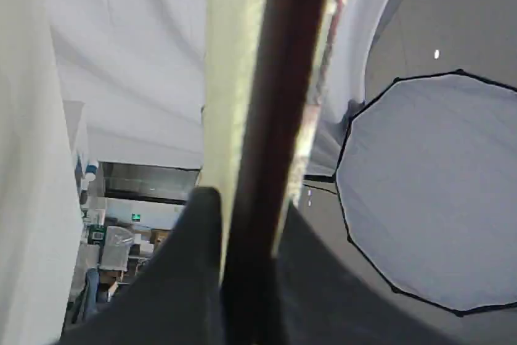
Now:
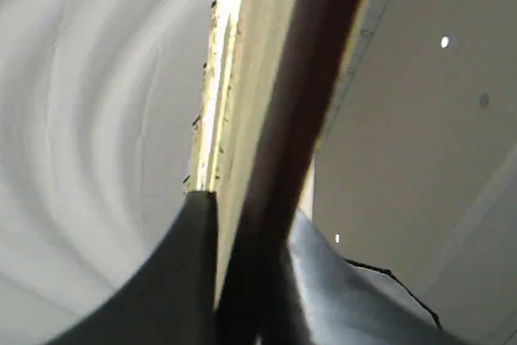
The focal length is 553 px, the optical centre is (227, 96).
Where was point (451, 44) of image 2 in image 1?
out of view
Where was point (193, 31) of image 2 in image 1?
out of view
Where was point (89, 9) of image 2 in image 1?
out of view
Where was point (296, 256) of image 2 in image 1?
on the gripper
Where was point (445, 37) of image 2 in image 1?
out of view
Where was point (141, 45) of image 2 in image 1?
out of view
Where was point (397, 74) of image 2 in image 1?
out of view
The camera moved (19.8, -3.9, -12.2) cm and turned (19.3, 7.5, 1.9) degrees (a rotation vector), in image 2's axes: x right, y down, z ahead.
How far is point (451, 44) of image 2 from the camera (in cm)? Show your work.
Match in image 1: out of view, so can't triangulate
Depth ≈ 320.2 cm
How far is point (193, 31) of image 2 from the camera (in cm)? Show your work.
Match in image 1: out of view, so can't triangulate
Depth ≈ 145.5 cm
